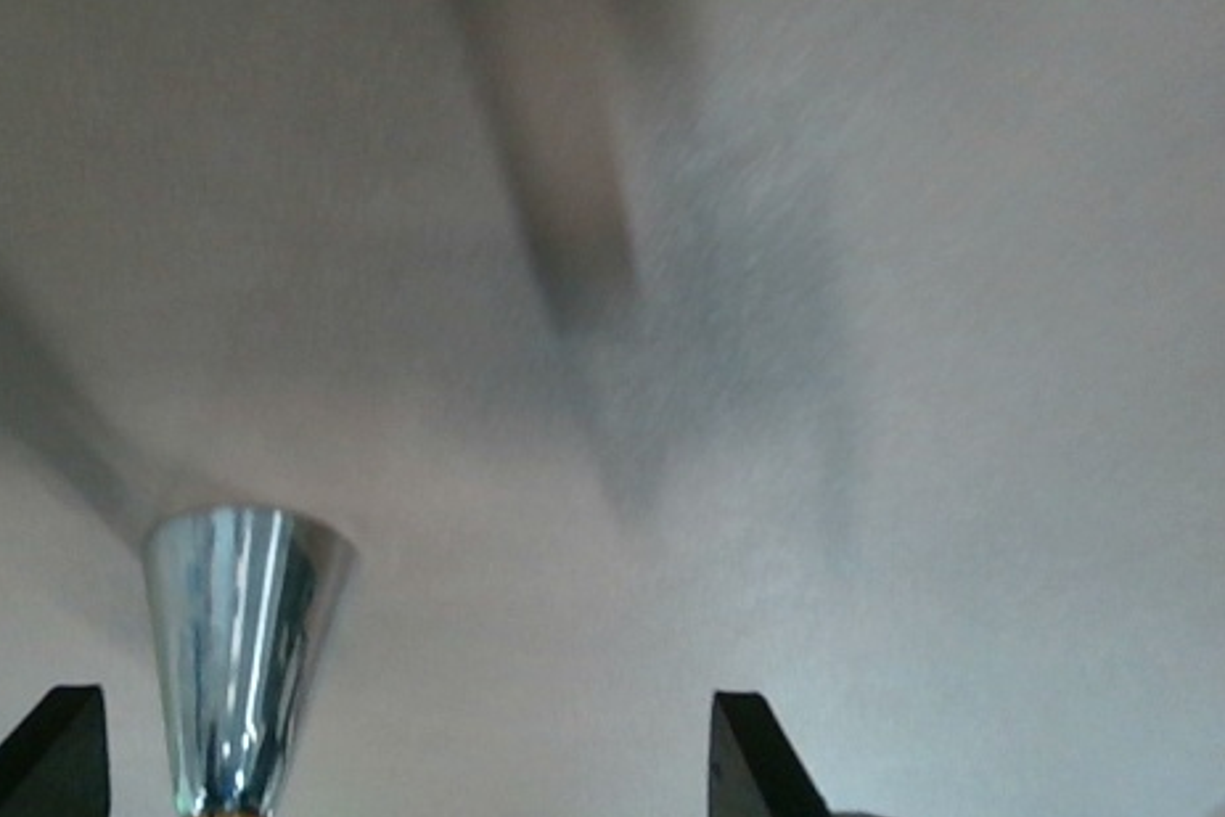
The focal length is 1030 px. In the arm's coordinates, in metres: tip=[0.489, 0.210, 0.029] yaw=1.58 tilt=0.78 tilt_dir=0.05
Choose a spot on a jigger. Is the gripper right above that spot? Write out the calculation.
Jigger: pixel (244, 577)
Spot straight below the gripper: (404, 530)
Error right in the image ≈ -0.030 m
Error up in the image ≈ -0.002 m
Image right, in the arm's axes = (cos(yaw), sin(yaw)) = (cos(1.58), sin(1.58)) = (-0.009, 1.000)
Image up, in the arm's axes = (-sin(yaw), cos(yaw)) = (-1.000, -0.009)
Move = error right × image right + error up × image up = -0.030 × (-0.009, 1.000) + (-0.002) × (-1.000, -0.009) = (0.002, -0.030) m
New position = tip + move = (0.489, 0.210) + (0.002, -0.030) = (0.491, 0.180) m
Distance to move = √(0.002² + (-0.030)²) = 0.030 m
Lined up (within 0.02 m)? 0.030 ≥ 0.02, so no
